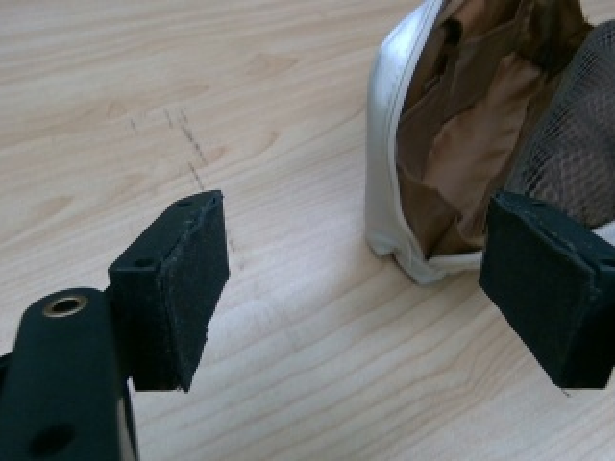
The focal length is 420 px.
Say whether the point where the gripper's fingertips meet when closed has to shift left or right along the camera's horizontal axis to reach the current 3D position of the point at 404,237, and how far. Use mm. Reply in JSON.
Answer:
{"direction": "right", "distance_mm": 26}

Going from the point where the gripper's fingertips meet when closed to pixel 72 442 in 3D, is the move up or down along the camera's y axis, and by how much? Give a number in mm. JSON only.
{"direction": "down", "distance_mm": 22}

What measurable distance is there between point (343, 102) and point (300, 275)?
132 millimetres

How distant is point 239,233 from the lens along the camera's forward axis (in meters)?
0.21

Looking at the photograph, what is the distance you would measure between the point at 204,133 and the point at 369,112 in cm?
13.0

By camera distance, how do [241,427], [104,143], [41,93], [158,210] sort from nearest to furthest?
[241,427], [158,210], [104,143], [41,93]

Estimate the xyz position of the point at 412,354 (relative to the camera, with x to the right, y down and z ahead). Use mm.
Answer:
(46, 54, 181)

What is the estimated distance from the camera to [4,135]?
24.1cm

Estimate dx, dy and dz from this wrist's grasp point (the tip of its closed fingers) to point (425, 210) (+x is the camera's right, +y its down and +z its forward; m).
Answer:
(0.031, -0.010, 0.050)

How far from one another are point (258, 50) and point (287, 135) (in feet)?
0.29

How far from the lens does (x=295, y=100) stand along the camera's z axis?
273 mm

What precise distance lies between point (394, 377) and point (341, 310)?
3.7 cm

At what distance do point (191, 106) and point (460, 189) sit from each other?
0.17 m

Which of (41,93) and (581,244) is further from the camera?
(41,93)

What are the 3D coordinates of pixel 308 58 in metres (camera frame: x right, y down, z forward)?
(0.001, -0.124, 0.301)

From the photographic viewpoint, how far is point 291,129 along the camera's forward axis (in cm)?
25.7

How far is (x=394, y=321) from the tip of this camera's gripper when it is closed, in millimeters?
91

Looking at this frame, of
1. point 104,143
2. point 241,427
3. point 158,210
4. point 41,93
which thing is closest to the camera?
point 241,427

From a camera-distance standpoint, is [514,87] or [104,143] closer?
[104,143]

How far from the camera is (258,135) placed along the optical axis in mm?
253

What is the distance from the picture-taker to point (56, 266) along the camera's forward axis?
19.6 centimetres

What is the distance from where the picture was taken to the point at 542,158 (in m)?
0.18

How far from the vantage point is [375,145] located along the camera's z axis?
156 millimetres

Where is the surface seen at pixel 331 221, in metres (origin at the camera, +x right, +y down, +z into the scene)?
(0.013, -0.005, 0.219)

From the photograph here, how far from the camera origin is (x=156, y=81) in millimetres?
276

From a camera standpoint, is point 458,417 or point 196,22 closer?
point 458,417
